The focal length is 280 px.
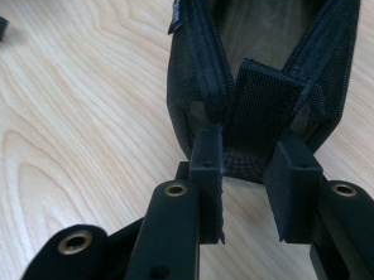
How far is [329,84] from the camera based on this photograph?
0.276ft

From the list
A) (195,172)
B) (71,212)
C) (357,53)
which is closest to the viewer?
(195,172)

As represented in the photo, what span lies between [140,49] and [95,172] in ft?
0.336

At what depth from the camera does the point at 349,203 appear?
0.062 m

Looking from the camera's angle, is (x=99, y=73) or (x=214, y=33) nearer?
(x=214, y=33)

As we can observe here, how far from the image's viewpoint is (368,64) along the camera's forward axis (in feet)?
0.606

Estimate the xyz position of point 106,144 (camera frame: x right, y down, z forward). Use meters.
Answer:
(-0.047, 0.003, 0.169)

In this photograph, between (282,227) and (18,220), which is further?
(18,220)

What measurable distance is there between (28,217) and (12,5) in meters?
0.210

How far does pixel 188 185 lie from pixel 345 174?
0.367 ft

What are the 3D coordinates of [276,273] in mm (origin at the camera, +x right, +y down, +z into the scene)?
(41, 61, 122)

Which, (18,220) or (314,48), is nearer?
(314,48)

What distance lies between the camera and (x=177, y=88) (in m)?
0.096

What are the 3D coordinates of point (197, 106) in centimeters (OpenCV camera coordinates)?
(0.4, -1.1, 9.3)

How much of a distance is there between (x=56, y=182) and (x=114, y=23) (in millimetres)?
142

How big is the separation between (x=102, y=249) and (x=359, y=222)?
0.181 ft

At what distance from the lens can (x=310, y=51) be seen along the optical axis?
0.271ft

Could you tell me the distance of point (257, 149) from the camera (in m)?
0.087

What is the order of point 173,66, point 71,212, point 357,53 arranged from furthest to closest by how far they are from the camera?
point 357,53 > point 71,212 > point 173,66

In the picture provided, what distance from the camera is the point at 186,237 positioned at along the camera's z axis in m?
0.056

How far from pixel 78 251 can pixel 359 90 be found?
188 mm

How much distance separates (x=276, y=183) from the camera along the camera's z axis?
8.3 centimetres

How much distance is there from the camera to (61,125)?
0.588ft
